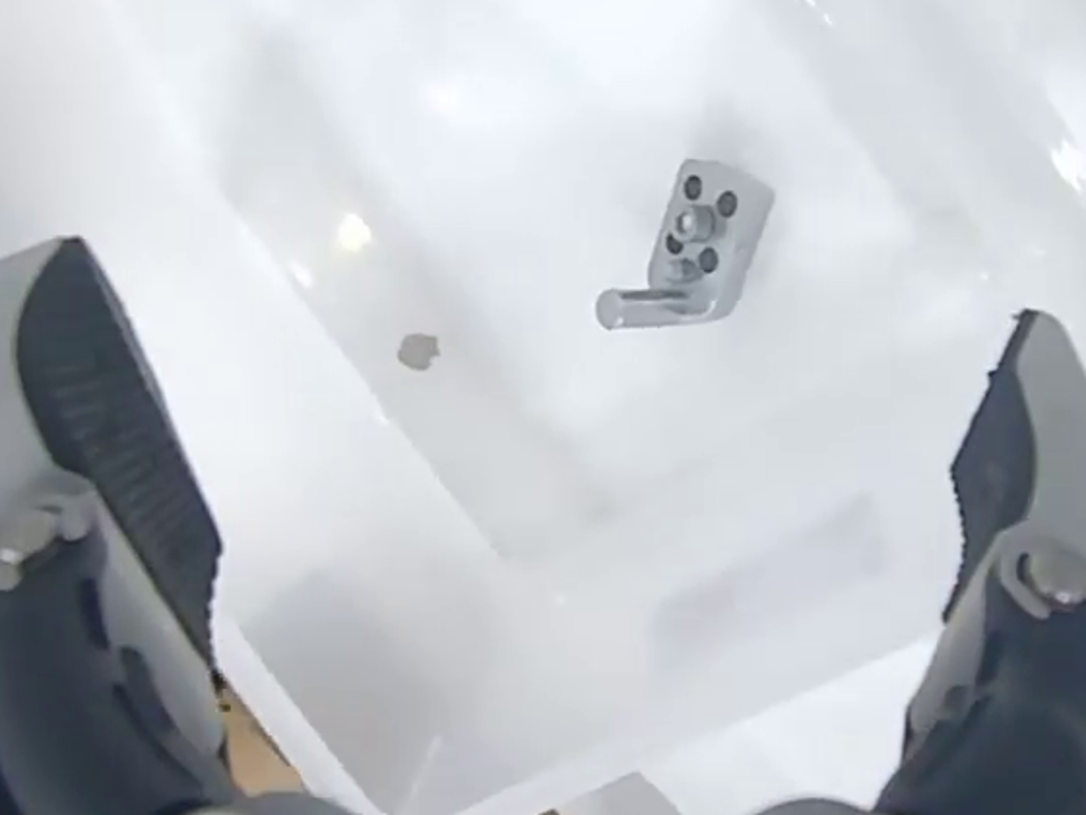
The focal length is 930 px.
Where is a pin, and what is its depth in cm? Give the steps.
Position in the image: (695, 243)
Edges: (649, 328), (747, 172)
Size in pixels = √((747 - 649)² + (328 - 172)²) = 184 px
Physical size ≈ 4.6 cm
Distance from the camera = focal length · physical size / size in pixels = 930 · 4.6 / 184 = 23.2 cm
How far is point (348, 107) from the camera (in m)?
0.257
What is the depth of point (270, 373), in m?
0.279
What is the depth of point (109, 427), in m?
0.101
